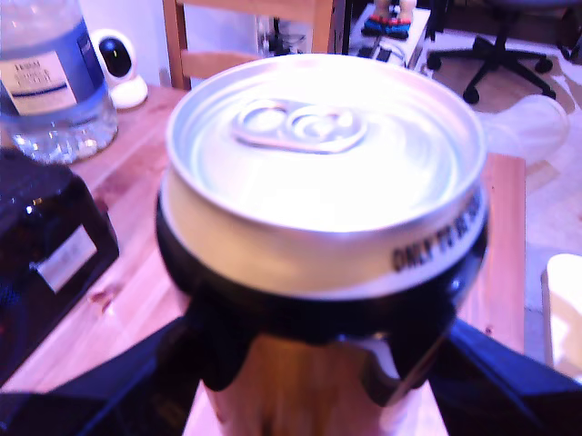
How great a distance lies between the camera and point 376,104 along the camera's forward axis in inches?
2.96

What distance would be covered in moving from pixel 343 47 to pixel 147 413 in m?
1.437

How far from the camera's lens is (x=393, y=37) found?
170.6 centimetres

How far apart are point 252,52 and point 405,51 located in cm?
72.8

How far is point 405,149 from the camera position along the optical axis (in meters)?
0.065

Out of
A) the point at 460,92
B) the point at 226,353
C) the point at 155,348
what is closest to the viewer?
the point at 226,353

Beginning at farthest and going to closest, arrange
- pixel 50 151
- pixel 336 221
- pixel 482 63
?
pixel 482 63, pixel 50 151, pixel 336 221

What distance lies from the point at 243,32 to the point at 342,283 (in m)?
1.194

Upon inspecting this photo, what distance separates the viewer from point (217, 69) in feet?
2.610

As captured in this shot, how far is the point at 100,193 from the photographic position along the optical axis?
1.827ft

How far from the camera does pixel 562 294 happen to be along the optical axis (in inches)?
17.56

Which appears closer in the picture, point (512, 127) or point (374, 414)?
point (374, 414)

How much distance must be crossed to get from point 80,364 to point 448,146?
1.398 ft

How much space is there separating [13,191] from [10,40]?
0.207 metres

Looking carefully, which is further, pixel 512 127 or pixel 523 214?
pixel 512 127

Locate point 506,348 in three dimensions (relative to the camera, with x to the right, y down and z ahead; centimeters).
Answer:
(4.8, 2.9, 9.6)

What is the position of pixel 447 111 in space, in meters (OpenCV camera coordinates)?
(0.027, -0.020, 0.074)

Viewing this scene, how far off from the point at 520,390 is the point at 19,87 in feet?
1.974

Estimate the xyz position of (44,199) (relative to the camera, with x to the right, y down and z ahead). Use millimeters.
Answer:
(-233, -22, 380)

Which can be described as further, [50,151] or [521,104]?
[521,104]

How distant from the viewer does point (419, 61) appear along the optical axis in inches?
94.87

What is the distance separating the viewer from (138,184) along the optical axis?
1.872 feet

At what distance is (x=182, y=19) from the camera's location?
78.3cm
